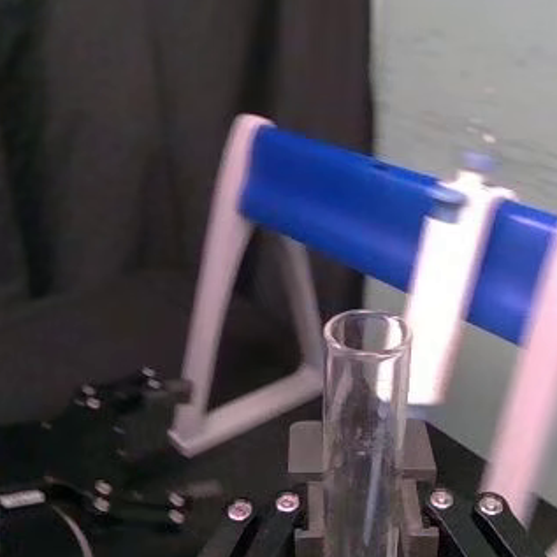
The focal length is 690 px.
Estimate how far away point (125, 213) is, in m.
0.863
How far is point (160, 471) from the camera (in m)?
0.560
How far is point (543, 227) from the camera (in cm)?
35.0
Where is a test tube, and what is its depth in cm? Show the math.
Location: (366, 341)
Edges: (324, 448), (401, 448)
Apparent size = 401 - 324 = 77 px
Real size: about 1.5 cm
Depth = focal length * real size / apparent size = 690 * 1.5 / 77 = 13.4 cm
